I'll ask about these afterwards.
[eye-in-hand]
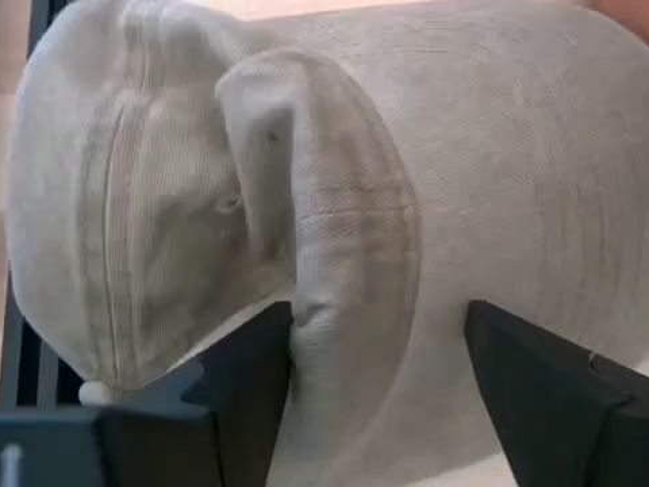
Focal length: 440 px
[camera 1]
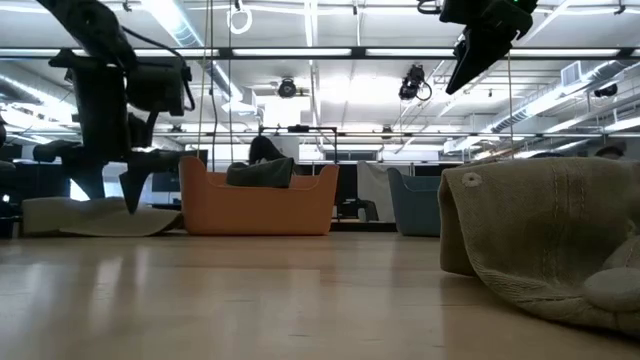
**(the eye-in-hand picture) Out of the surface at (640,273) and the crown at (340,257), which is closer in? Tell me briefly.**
Looks like the crown at (340,257).

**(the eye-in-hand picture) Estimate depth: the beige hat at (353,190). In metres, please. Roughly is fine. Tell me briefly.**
About 0.10 m.

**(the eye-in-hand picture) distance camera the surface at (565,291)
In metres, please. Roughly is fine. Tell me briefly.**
Around 0.11 m.

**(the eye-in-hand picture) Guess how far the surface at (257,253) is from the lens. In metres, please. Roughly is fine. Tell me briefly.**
About 0.11 m from the camera.

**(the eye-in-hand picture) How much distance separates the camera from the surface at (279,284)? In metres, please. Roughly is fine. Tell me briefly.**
Approximately 0.11 m.

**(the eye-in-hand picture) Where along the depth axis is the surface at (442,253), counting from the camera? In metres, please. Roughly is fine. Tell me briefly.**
Around 0.10 m.

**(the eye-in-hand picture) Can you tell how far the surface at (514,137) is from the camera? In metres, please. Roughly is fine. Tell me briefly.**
0.11 m from the camera.

